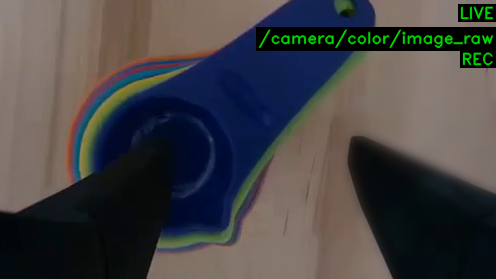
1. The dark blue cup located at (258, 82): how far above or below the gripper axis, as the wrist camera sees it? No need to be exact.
You need 2 cm up.
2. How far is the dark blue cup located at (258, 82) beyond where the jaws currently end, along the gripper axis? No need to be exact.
2 cm ahead.
